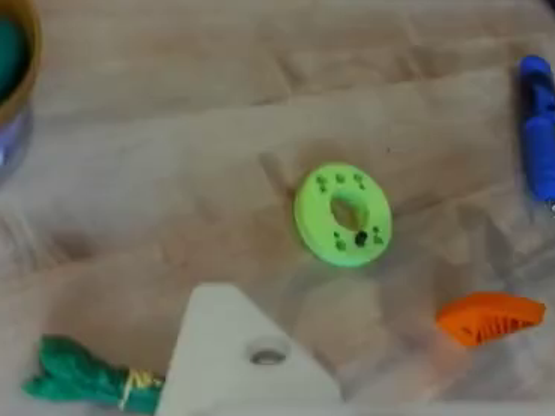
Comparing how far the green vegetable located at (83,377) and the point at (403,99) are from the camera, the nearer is the green vegetable located at (83,377).
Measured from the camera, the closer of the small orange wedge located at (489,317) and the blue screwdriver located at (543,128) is the small orange wedge.
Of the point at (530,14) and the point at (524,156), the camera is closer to the point at (524,156).
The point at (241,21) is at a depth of 0.513 m.
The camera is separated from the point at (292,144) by 0.483 m.
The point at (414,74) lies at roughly 0.590 m from the camera.
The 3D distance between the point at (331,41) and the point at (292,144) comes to 0.141 m.
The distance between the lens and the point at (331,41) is 0.554 m.
